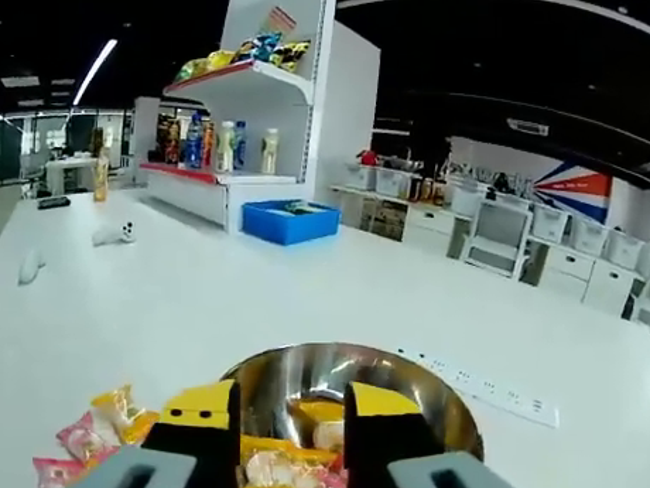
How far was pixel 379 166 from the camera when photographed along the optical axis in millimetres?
2705

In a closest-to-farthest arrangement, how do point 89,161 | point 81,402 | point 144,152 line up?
point 81,402 → point 89,161 → point 144,152

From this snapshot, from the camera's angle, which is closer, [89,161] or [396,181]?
[396,181]

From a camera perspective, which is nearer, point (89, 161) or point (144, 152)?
point (89, 161)

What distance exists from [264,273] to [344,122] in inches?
106.08

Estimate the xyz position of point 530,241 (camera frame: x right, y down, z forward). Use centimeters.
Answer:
(154.8, -1.8, 185.0)

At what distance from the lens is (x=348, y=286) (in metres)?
0.625

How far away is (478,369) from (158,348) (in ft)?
1.490

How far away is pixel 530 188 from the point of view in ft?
18.319

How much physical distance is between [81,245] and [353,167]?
2.411 meters

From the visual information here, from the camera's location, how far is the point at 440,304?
0.589 metres

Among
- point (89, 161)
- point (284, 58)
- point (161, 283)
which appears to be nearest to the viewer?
point (161, 283)

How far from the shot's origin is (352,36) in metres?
2.703

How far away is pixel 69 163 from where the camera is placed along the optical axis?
157.51 inches

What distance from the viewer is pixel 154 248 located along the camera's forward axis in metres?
0.659

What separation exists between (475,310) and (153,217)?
40.72 inches

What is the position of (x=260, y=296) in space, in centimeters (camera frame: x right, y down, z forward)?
(-11.5, 9.5, 52.6)

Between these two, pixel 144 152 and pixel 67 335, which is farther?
pixel 144 152

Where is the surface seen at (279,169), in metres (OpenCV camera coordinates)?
(-0.174, -0.288, 1.112)

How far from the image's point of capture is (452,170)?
6310 millimetres

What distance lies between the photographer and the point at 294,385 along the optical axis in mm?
239

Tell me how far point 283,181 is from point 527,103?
4.673 meters

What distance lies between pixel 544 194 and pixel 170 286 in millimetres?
7423
